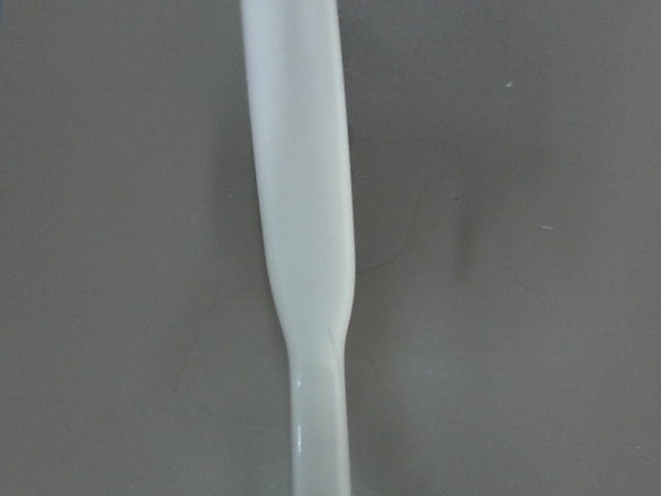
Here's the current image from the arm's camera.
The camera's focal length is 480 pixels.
<question>What's the z-distance of the surface at (440, 197) from the camera?</question>
<answer>24 centimetres.</answer>
<question>what depth is the surface at (365, 248) at</question>
<answer>25 centimetres.</answer>
<question>Taking 50 centimetres as the threshold, is the surface at (433, 249) beyond it from the camera? Return a boolean.</question>
<answer>False</answer>
<question>At what distance from the camera does the surface at (129, 321) appear?</question>
<answer>27 centimetres.</answer>
<question>For this image, determine the depth of the surface at (429, 104).</question>
<answer>24 centimetres.</answer>
<question>dist the surface at (365, 248) to the surface at (433, 249)?</question>
<answer>4 centimetres.</answer>
